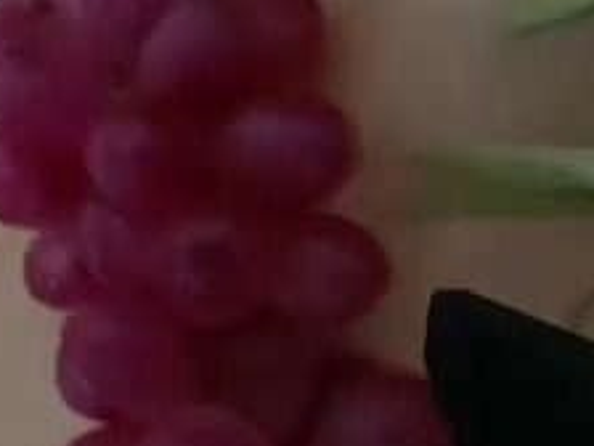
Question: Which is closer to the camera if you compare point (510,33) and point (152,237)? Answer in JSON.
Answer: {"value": "point (152,237)"}

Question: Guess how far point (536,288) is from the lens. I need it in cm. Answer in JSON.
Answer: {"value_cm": 15.5}

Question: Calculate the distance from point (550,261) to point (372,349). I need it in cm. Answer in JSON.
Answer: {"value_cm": 3.3}

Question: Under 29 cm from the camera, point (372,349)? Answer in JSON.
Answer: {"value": true}

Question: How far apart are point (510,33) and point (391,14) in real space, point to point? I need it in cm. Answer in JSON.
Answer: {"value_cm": 2.0}

